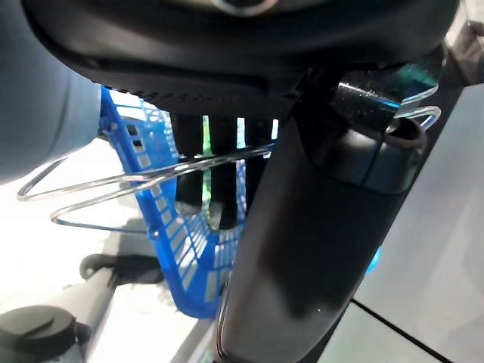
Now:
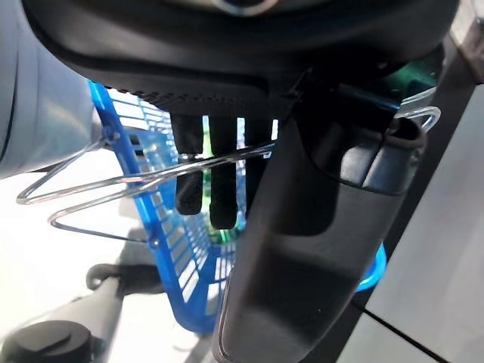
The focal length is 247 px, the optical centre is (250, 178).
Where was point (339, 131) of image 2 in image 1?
on the gripper
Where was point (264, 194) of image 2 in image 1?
on the gripper
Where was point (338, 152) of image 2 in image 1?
on the gripper
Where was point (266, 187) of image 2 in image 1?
on the gripper
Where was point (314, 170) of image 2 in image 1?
on the gripper
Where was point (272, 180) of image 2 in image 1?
on the gripper
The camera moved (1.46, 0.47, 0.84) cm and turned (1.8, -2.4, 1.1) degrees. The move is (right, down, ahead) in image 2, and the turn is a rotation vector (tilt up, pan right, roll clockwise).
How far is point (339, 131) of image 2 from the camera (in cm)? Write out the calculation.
In image 1: it moves with the camera, so can't triangulate
Depth: about 6.3 cm
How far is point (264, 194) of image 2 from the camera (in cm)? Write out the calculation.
In image 1: it moves with the camera, so can't triangulate
Depth: about 8.3 cm
